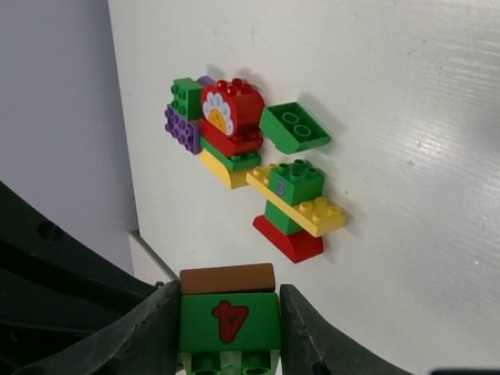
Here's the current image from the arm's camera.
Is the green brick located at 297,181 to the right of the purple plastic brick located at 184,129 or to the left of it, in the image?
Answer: Right
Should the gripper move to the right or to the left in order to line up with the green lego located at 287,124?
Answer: Right
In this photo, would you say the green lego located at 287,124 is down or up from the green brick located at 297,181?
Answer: Up
